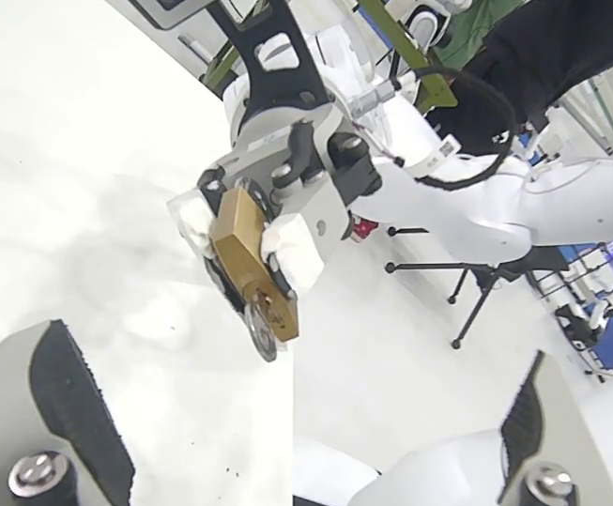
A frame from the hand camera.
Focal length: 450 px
Checking: how far is the silver key near (x=263, y=332) from the lock near (x=238, y=242)? 0.03 m.
Estimate the depth separation of the surface at (x=580, y=330) relative to the lock near (x=238, y=242). 4.81 m.
Is it the case that the silver key near (x=263, y=332) is closer to the camera than the surface at (x=425, y=431)? (Y/N) Y.
Quick one: depth of the surface at (x=452, y=278)? 3.40 m.
Is it the case that the surface at (x=572, y=141) lies farther from the camera than the surface at (x=38, y=130)? (Y/N) Y.
Say whether the surface at (x=414, y=424) sits closer to the lens than the surface at (x=482, y=260) does. (Y/N) N.
What distance separates the surface at (x=572, y=141) from the surface at (x=425, y=431)? 4.58 m.
What's the length of the vector from the surface at (x=38, y=130) to the surface at (x=414, y=424)? 1.83 m.
